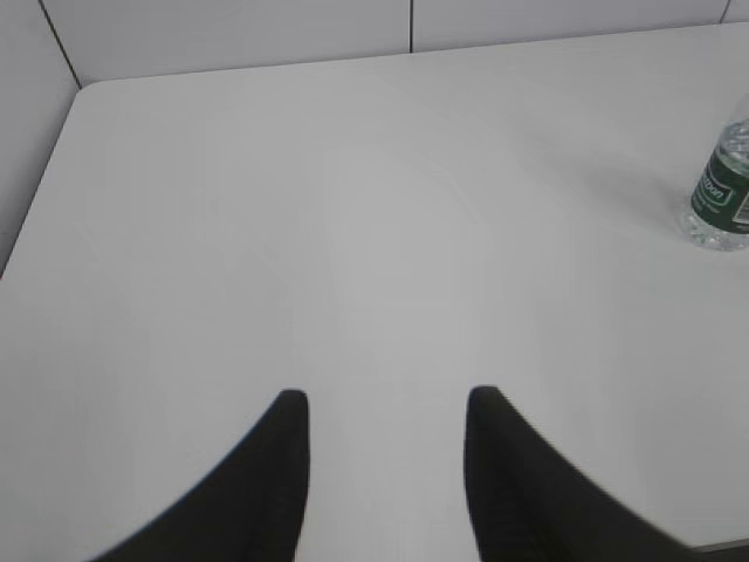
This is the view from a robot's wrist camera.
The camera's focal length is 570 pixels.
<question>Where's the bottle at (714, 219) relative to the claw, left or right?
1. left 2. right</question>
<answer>2. right</answer>
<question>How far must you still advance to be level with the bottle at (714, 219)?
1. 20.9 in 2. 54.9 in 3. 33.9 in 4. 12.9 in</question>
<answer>4. 12.9 in</answer>
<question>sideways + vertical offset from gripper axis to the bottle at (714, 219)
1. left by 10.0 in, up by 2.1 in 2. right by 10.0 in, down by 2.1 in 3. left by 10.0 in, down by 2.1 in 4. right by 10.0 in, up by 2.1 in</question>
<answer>2. right by 10.0 in, down by 2.1 in</answer>
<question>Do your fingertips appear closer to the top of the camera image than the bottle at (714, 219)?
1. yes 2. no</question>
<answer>2. no</answer>
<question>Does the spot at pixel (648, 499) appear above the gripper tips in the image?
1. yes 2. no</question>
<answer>2. no</answer>
